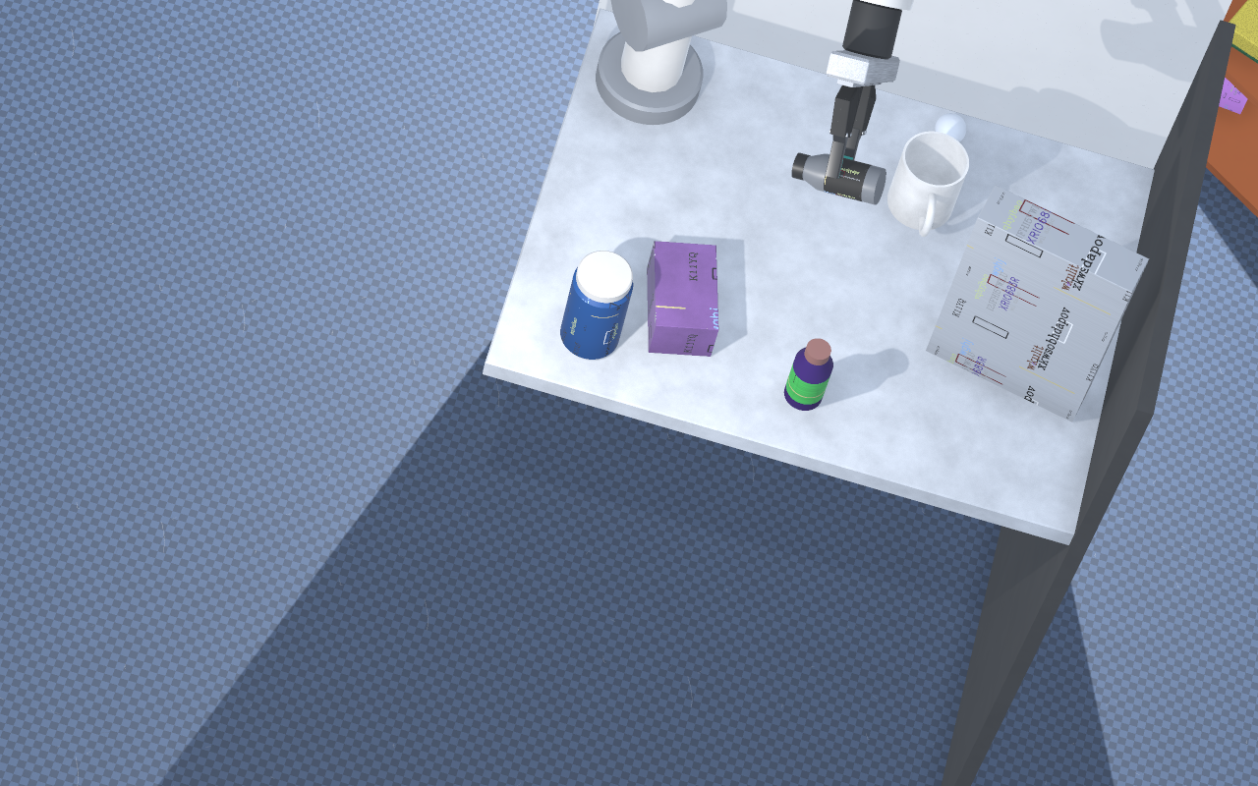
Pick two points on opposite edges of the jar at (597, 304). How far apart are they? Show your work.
True span ≈ 7.0 cm
Opposite edges: (568, 297), (626, 312)
Span in pixels = √((626 − 568)² + (312 − 297)²) = 60 px
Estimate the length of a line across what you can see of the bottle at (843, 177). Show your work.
True span ≈ 10.9 cm
Opposite edges: (794, 165), (883, 187)
Span in pixels = √((883 − 794)² + (187 − 165)²) = 92 px
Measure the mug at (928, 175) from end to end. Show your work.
True span ≈ 12.3 cm
Opposite edges: (910, 226), (945, 133)
Span in pixels = √((945 − 910)² + (226 − 133)²) = 99 px
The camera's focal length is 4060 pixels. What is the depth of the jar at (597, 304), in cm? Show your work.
Depth = focal length × true span / span in pixels = 4060 × 7.0 / 60 = 473.7 cm
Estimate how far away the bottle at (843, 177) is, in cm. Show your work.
Depth = focal length × true span / span in pixels = 4060 × 10.9 / 92 = 481.0 cm
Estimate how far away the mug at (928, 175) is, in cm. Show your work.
Depth = focal length × true span / span in pixels = 4060 × 12.3 / 99 = 504.4 cm
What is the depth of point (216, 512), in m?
5.65
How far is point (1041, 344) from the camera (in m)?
4.84
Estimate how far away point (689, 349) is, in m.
4.89
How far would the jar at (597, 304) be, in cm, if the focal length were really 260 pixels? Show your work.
Depth = focal length × true span / span in pixels = 260 × 7.0 / 60 = 30.3 cm
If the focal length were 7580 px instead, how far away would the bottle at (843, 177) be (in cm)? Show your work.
Depth = focal length × true span / span in pixels = 7580 × 10.9 / 92 = 898.1 cm
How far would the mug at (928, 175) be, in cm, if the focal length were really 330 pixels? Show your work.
Depth = focal length × true span / span in pixels = 330 × 12.3 / 99 = 41.0 cm
